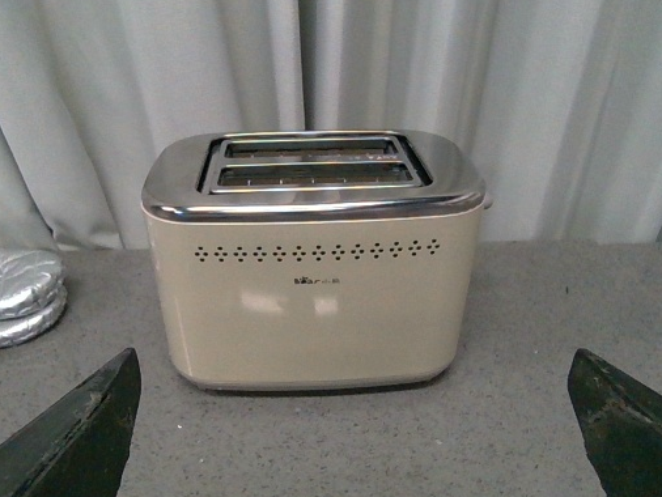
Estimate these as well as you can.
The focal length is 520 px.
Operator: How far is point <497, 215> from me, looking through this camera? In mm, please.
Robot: 678 mm
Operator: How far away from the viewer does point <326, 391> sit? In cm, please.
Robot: 44.4 cm
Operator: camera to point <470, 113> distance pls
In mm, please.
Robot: 637 mm
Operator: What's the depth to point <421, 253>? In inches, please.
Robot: 14.5 in
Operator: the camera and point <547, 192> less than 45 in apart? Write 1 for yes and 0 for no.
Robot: 1
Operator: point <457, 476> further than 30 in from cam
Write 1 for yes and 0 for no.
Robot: 0
